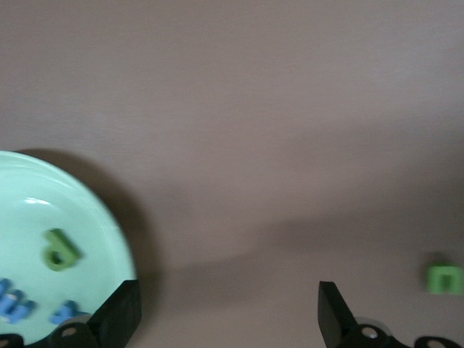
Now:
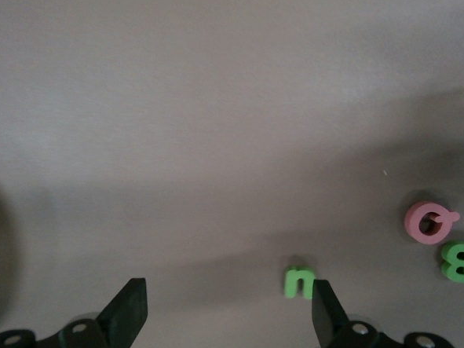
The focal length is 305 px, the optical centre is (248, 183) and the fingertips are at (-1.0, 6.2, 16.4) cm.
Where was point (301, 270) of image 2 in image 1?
[445, 266]
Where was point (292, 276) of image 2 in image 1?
[437, 272]
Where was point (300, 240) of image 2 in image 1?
[443, 236]
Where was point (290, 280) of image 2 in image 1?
[435, 276]
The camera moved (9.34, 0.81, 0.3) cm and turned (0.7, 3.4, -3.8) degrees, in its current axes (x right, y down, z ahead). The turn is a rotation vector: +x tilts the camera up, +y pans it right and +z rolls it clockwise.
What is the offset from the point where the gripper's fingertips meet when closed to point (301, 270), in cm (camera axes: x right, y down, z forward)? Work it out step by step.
Match in image 1: (445, 266)
Lens distortion: small
Without the rotation = (445, 266) rotated by (-0.7, -3.4, 3.8) degrees = (415, 279)
Shift in x = 415 − 301 = 114 px
Pixels from centre = 415 − 248 = 167 px
Depth = (focal length × move right − pixels from centre × move ahead) ÷ shift = (305 × 9.34 − 167 × 0.3) ÷ 114 = (2848.7 − 50.1) ÷ 114 = 2798.6 ÷ 114 = 24.5 cm
Right of the camera = (x − centre x) × depth ÷ focal length = (301 − 248) × 24.5 ÷ 305 = 4.3 cm
Down from the camera = (y − centre y) × depth ÷ focal length = (270 − 183) × 24.5 ÷ 305 = 7.0 cm
Offset = (right, down, depth) − fingertips = (4.3, 7.0, 24.5) − (-1.0, 6.2, 16.4) = (5.3, 0.8, 8.1) cm
Between the fingers? no
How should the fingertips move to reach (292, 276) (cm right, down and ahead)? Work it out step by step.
Match in image 1: (437, 272)
Lens distortion: small
Without the rotation = (437, 272) rotated by (-0.7, -3.4, 3.8) degrees = (407, 284)
Shift in x = 407 − 292 = 115 px
Pixels from centre = 407 − 248 = 159 px
Depth = (focal length × move right − pixels from centre × move ahead) ÷ shift = (305 × 9.34 − 159 × 0.3) ÷ 115 = (2848.7 − 47.7) ÷ 115 = 2801 ÷ 115 = 24.4 cm
Right of the camera = (x − centre x) × depth ÷ focal length = (292 − 248) × 24.4 ÷ 305 = 3.5 cm
Down from the camera = (y − centre y) × depth ÷ focal length = (276 − 183) × 24.4 ÷ 305 = 7.4 cm
Offset = (right, down, depth) − fingertips = (3.5, 7.4, 24.4) − (-1.0, 6.2, 16.4) = (4.5, 1.2, 8.0) cm
Between the fingers? no
